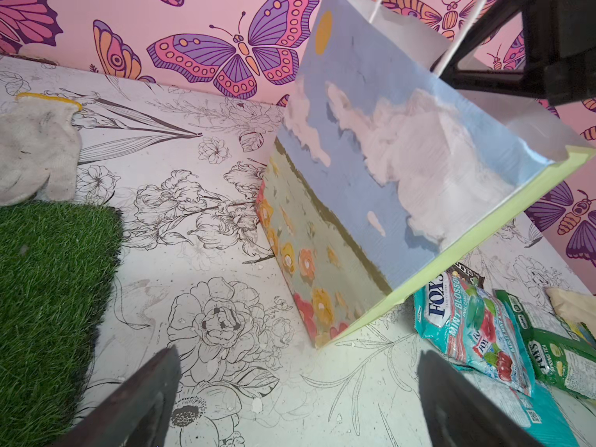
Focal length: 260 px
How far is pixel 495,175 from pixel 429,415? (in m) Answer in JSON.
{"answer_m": 0.107}
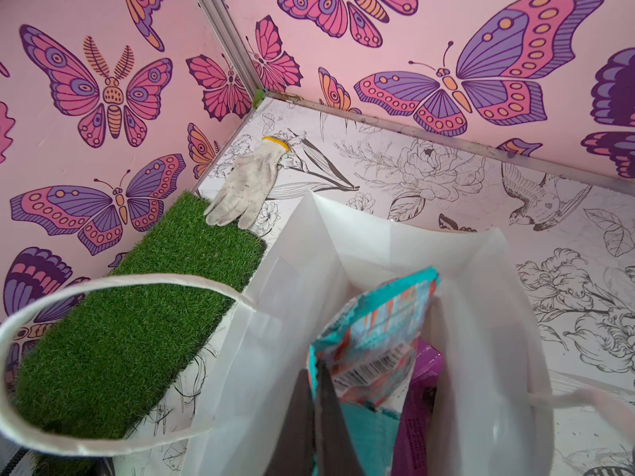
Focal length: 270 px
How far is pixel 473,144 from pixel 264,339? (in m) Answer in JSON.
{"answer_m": 0.471}
